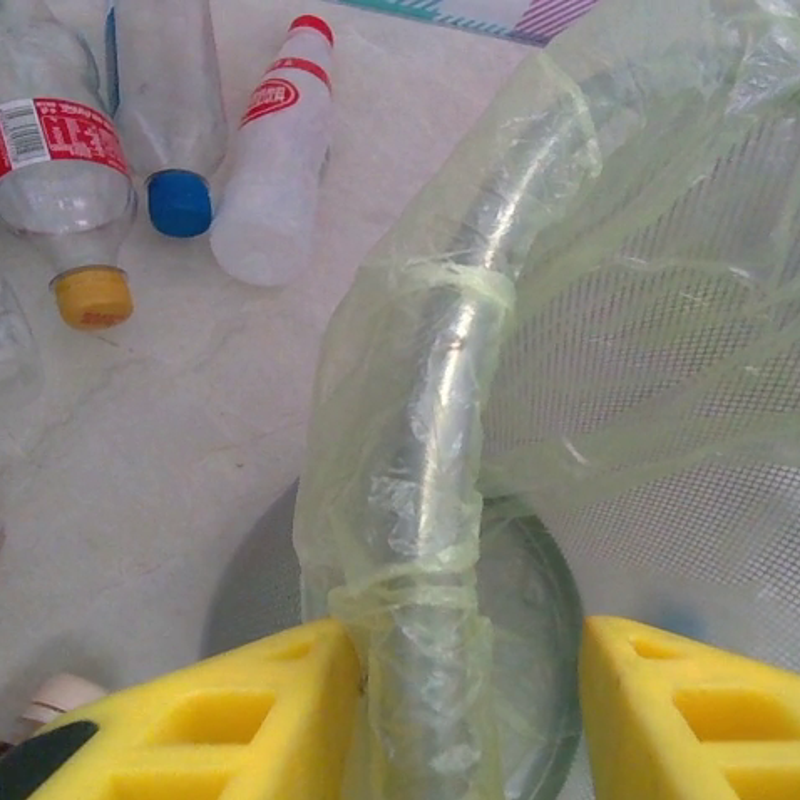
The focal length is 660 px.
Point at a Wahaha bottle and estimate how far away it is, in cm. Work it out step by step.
Location: (265, 225)
Endpoints: (236, 143), (325, 156)
Apparent size = sqrt((325 - 236)^2 + (156 - 143)^2) = 90 px
Real size ≈ 4.9 cm
Depth = focal length * real size / apparent size = 660 * 4.9 / 90 = 35.9 cm
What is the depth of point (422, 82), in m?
0.51
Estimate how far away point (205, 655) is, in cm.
30.2
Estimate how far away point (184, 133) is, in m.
0.36
